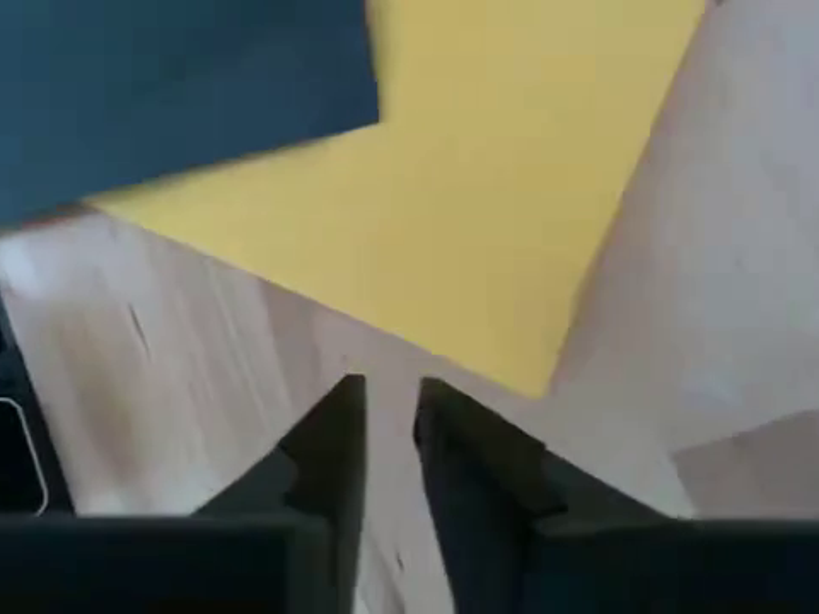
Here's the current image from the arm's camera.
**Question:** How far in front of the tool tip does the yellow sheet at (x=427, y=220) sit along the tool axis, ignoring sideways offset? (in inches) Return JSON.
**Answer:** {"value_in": 1.9}

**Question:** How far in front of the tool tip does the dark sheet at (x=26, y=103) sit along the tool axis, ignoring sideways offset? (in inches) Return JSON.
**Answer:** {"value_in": 4.4}

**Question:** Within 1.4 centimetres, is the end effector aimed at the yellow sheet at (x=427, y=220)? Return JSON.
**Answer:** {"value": false}

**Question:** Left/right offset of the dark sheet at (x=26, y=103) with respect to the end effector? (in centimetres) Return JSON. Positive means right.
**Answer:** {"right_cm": -12.5}

